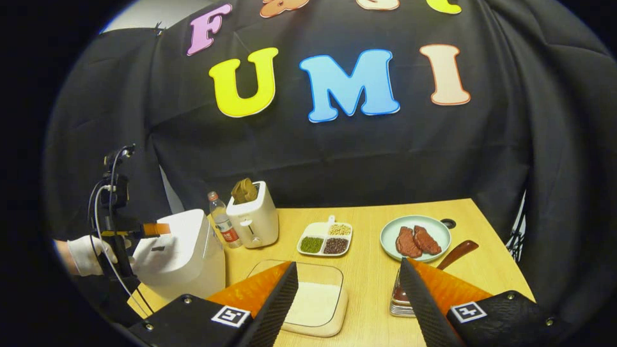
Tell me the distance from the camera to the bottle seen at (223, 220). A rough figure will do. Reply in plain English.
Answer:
61 cm from the camera.
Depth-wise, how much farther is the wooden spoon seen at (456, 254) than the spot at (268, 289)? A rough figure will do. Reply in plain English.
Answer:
Something like 17 cm.
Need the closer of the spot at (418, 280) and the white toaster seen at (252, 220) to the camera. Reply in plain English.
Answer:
That would be the spot at (418, 280).
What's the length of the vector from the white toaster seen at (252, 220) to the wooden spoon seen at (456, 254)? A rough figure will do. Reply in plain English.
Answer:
53 cm or so.
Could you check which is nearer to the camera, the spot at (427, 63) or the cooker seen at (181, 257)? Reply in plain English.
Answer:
The cooker seen at (181, 257) is in front.
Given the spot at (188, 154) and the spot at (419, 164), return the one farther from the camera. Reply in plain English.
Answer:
The spot at (188, 154), by depth.
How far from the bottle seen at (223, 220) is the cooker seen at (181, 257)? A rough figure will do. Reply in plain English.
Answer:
Close to 26 cm.
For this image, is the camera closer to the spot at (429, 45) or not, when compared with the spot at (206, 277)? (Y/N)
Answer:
N
